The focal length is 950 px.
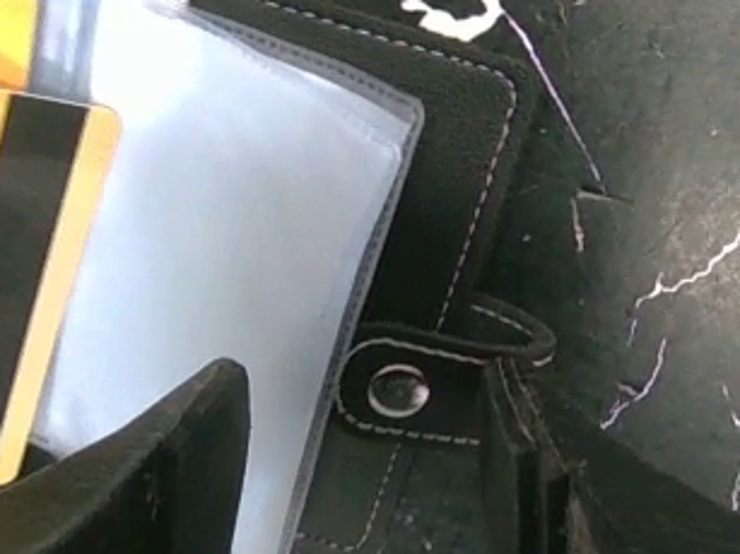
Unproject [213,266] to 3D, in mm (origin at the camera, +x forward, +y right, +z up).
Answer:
(162, -26, 2)

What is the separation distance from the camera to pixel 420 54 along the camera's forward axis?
0.153 meters

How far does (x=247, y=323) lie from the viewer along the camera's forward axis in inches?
6.36

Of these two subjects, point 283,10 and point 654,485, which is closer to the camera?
point 654,485

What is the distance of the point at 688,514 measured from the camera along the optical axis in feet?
0.268

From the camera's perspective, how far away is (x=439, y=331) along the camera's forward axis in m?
0.168

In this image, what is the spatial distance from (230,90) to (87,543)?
91 mm

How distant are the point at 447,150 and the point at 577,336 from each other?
4.1 cm

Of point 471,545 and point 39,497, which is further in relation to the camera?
point 471,545

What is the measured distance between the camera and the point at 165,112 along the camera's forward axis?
0.157m

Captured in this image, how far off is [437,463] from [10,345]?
0.081m

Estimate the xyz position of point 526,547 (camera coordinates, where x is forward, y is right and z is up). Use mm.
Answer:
(108, 18, -31)

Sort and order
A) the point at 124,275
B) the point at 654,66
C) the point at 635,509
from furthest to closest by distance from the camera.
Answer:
the point at 124,275
the point at 654,66
the point at 635,509

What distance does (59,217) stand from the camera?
165mm

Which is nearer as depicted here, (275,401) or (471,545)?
(275,401)

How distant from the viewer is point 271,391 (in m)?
0.162

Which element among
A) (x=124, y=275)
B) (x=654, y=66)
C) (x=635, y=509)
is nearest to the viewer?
(x=635, y=509)

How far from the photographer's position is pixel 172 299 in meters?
0.166

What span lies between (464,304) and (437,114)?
0.034 metres

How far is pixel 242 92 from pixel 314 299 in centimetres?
3.5

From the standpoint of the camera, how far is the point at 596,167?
0.509 ft

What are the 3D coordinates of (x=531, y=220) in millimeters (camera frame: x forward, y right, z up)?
(161, 28, 10)
